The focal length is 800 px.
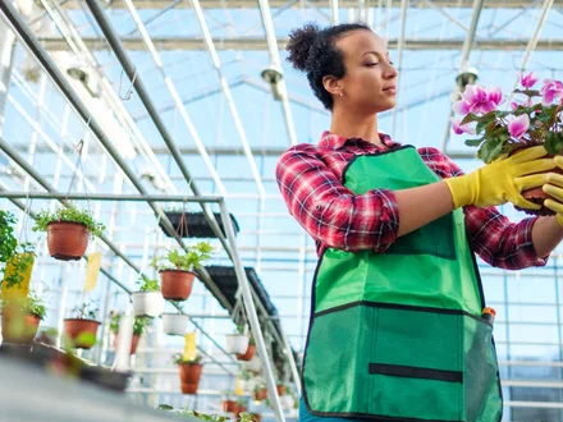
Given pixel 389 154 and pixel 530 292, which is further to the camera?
pixel 530 292

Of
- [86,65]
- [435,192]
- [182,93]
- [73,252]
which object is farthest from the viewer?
[182,93]

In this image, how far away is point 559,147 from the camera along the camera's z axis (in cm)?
134

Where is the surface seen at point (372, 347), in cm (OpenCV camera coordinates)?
(13, 20, 118)

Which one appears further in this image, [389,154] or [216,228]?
[216,228]

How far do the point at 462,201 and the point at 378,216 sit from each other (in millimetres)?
150

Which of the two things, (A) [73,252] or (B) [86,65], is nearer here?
(A) [73,252]

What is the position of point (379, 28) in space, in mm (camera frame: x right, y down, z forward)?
(1285, -2393, 10454)

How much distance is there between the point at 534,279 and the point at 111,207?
805 cm

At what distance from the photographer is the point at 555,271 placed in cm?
1525

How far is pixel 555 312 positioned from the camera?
15080 mm

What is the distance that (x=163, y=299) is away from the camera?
7.20 metres

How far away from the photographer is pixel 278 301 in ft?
51.3

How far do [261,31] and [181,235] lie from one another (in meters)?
5.18

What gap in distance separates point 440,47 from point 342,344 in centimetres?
1036

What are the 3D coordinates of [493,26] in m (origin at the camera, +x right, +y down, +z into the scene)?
(2.90, -2.53, 10.86)

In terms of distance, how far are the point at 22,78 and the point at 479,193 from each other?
9549mm

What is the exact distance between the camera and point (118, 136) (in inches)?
522

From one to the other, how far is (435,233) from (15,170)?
30.6 feet

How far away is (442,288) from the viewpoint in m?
1.22

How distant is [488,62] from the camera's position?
40.0 ft

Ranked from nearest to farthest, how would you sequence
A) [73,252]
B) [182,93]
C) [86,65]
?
[73,252] → [86,65] → [182,93]

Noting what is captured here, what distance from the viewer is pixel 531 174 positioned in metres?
1.32
